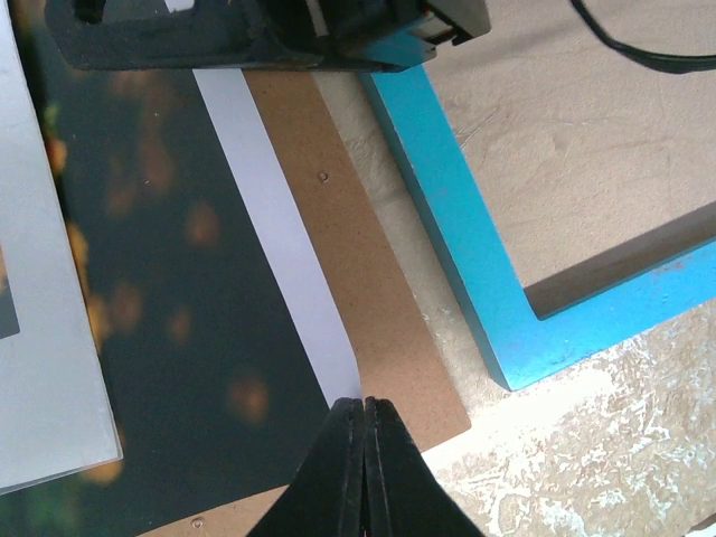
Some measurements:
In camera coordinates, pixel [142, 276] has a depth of 0.158 meters.
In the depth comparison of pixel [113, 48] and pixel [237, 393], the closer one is pixel [113, 48].
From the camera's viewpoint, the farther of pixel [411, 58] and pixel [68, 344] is pixel [68, 344].
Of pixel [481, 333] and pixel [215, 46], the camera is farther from pixel [481, 333].
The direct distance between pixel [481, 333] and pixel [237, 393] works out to 0.091 meters.
